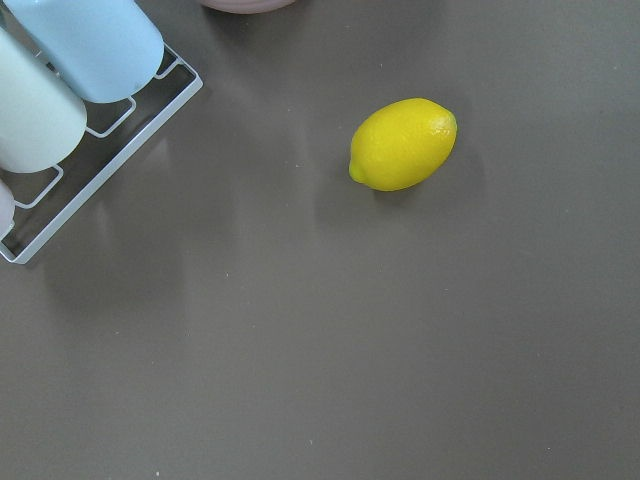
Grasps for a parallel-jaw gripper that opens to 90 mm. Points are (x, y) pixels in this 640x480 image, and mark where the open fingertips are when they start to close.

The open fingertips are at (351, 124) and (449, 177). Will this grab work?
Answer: Yes

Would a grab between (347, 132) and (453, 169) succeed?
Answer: Yes

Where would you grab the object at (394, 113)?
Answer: [[347, 133], [455, 164]]

